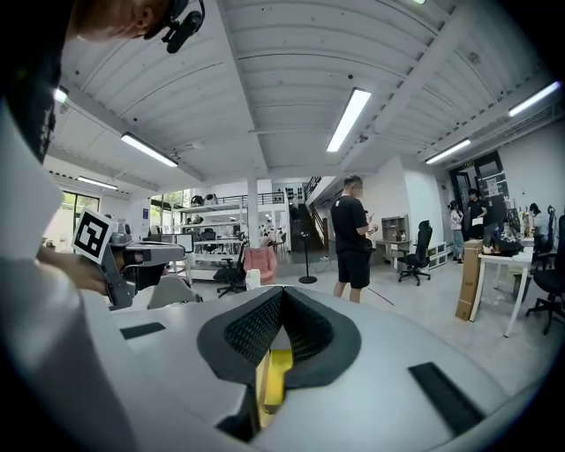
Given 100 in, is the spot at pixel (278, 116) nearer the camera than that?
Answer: Yes.
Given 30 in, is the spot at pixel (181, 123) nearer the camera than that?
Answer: No.
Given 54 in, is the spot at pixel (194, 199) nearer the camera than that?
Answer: No.
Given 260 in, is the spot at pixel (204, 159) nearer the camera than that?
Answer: Yes.
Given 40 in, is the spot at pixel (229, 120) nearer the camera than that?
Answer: No.
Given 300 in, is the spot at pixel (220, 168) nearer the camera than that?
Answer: Yes.
